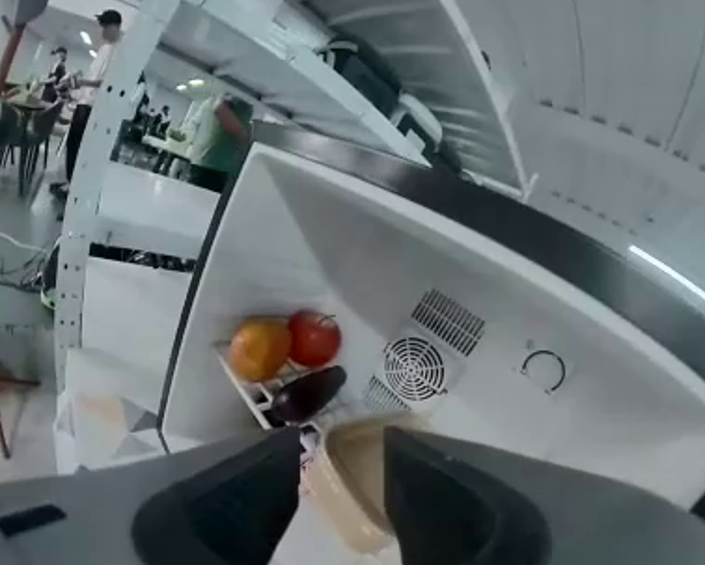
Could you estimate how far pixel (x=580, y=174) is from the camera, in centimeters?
About 268.7 cm.
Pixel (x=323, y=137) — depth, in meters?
About 0.194 m.
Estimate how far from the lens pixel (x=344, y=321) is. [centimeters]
About 41.6 cm.
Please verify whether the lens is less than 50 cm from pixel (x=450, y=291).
Yes.
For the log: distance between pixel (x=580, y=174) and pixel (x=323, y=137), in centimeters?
About 385.0 cm.
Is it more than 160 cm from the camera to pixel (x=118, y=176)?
No.
